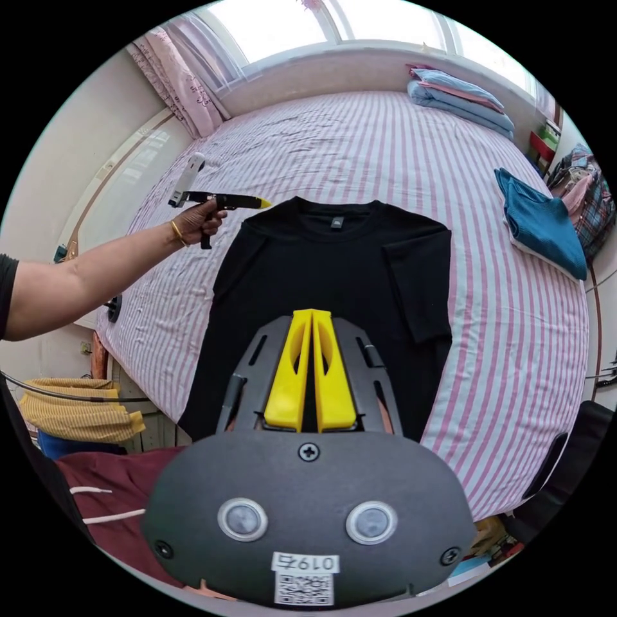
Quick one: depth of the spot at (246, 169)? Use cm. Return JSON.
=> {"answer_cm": 74.4}
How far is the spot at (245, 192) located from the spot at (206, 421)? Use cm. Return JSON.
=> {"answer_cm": 92.1}
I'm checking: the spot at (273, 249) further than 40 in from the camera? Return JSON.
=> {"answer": false}
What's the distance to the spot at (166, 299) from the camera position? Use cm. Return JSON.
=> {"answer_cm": 66.3}
